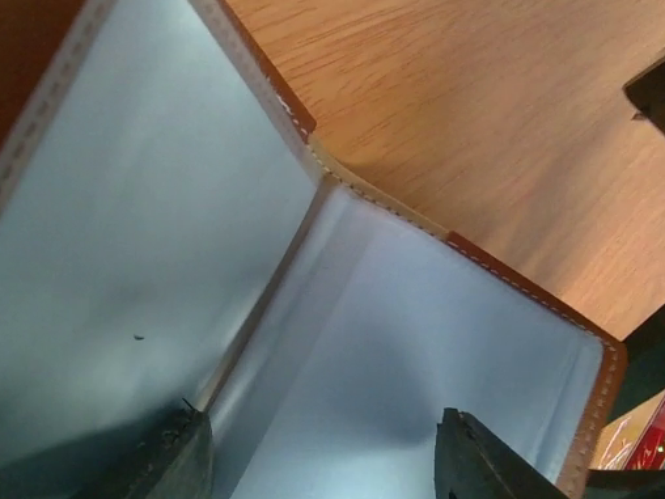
Q: I'd like to know which is nearer the camera: pixel [365, 369] or pixel [115, 415].
[A] pixel [115, 415]
[B] pixel [365, 369]
A: A
Q: Are the camera and pixel [323, 426] separated by more than 20 centimeters?
[A] No
[B] Yes
A: A
Q: From the camera, how far is pixel [202, 430]?
[A] 13.1 centimeters
[B] 8.7 centimeters
A: B
Q: What is the true 3D distance from pixel [323, 426] to pixel [202, 430]?
A: 2.4 centimeters.
Q: Determine the distance from pixel [275, 159] to pixel [115, 415].
[A] 2.5 centimeters
[B] 4.9 centimeters
A: B
Q: How far away from the viewer does pixel [176, 364] sit?
[A] 16.2 centimeters
[B] 8.6 centimeters
A: B
